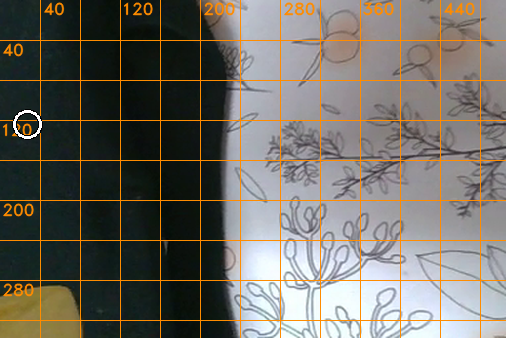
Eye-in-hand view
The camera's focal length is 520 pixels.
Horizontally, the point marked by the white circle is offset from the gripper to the left.
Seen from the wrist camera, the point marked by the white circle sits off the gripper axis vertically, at 6 millimetres up.
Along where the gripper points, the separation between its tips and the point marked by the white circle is 61 millimetres.
